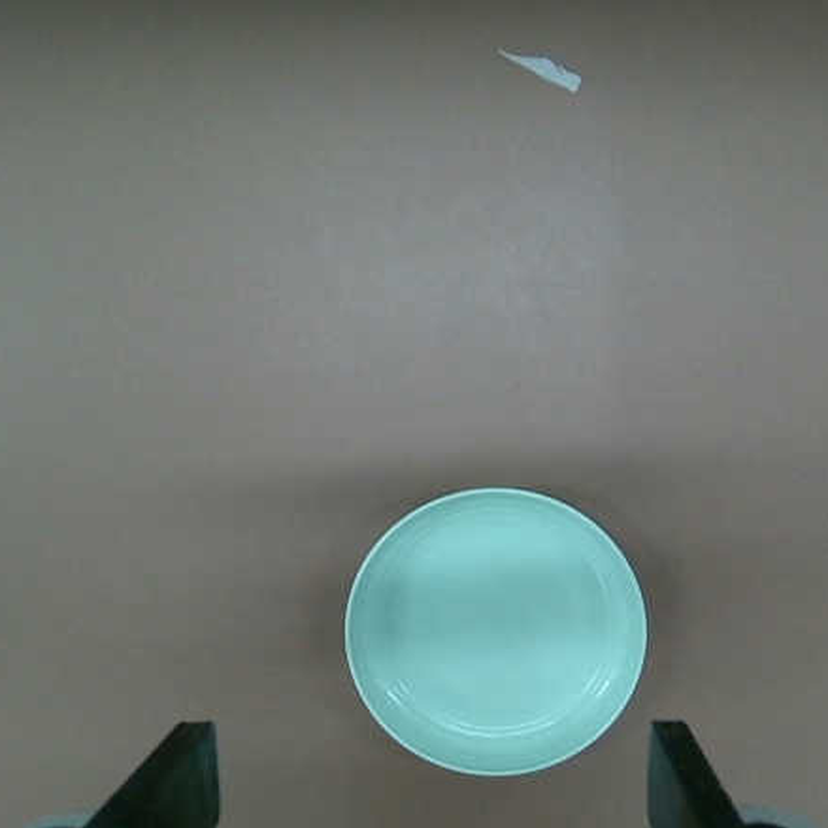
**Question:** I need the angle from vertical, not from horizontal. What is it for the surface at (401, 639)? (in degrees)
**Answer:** ~76°

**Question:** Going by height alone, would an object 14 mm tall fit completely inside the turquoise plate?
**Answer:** yes

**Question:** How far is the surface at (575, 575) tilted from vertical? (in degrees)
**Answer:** ~82°

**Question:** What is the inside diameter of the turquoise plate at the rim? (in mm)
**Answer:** ~185 mm

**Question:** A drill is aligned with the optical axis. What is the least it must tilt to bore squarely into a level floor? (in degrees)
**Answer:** ~6°

